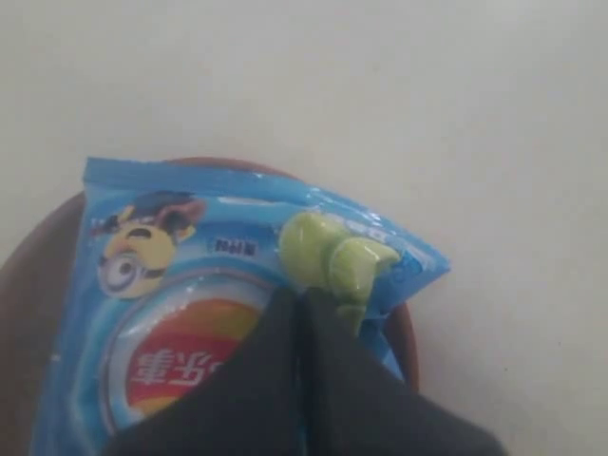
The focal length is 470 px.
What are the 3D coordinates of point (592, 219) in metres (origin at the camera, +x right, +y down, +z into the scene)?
(0.126, 0.006, 0.205)

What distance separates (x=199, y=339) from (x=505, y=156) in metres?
0.163

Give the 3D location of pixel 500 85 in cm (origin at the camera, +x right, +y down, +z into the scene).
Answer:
(9.7, -5.9, 23.0)

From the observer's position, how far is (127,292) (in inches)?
4.86

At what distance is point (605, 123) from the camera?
22.4 cm

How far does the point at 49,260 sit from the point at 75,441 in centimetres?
7.7

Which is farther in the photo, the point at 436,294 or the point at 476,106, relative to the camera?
the point at 476,106

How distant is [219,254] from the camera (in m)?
0.126

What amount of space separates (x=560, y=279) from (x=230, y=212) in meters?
0.145

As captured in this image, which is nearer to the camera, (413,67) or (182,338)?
(182,338)

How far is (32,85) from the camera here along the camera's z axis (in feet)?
0.750

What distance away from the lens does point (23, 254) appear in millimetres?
171

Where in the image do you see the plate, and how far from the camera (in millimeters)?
(28, 275), 168 millimeters

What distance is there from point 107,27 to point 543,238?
23.2 cm

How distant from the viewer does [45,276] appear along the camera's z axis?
0.169 meters

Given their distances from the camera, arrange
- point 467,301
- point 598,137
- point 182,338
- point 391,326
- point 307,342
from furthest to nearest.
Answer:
point 598,137 → point 467,301 → point 391,326 → point 182,338 → point 307,342

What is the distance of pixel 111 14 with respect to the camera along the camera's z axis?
244mm

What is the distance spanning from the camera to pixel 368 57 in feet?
0.772
